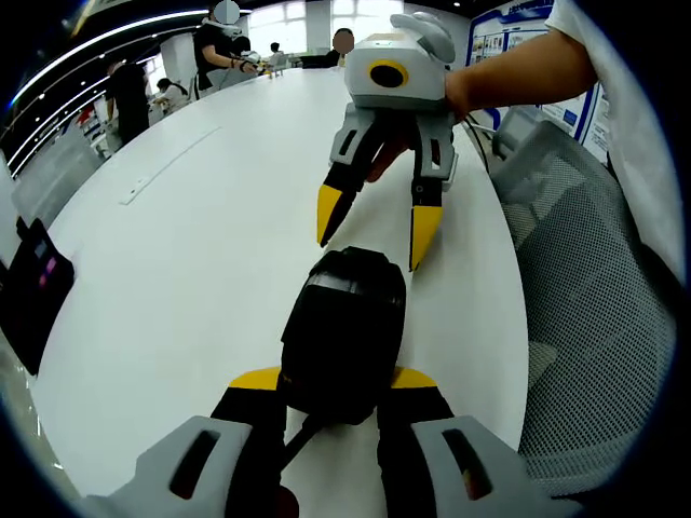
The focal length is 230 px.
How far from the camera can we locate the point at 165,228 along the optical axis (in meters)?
0.226

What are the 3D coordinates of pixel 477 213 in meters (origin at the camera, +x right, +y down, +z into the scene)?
(0.174, -0.062, 0.247)

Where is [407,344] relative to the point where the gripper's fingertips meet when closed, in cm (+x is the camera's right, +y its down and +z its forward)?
(4.6, 0.2, 4.0)

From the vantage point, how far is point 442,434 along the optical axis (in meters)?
0.053

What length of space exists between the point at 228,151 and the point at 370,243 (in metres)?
0.315

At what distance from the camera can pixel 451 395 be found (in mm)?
131

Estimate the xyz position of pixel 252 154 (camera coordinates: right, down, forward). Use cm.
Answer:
(-14.2, -17.4, 32.2)

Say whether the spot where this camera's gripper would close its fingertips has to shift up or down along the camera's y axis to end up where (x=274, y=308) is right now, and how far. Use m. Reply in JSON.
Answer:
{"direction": "up", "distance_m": 0.023}

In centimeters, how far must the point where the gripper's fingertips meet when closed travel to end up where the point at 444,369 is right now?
8.1

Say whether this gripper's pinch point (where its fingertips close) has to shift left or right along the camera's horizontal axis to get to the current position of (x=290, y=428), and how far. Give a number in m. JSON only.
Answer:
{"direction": "left", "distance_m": 0.036}

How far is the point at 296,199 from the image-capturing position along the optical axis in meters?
0.250

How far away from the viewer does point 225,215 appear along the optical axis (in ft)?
0.773

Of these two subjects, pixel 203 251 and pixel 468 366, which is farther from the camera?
pixel 203 251

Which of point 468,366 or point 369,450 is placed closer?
point 369,450

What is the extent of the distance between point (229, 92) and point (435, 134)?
1154 millimetres

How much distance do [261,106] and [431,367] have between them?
0.706 m

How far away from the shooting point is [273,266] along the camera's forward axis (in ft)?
0.643

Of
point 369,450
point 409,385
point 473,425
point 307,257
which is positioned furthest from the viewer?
point 307,257

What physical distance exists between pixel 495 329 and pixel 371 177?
7.20 inches

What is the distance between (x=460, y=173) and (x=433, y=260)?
0.197 metres

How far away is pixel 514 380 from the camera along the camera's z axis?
13.3 centimetres

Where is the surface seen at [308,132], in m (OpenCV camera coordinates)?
(-0.059, -0.241, 0.371)

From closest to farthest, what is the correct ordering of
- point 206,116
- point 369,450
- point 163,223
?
point 369,450 < point 163,223 < point 206,116

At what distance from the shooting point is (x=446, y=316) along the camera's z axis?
168 mm

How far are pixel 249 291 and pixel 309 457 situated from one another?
0.448ft

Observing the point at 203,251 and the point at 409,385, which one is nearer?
the point at 409,385

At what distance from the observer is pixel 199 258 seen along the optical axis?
19.9 centimetres
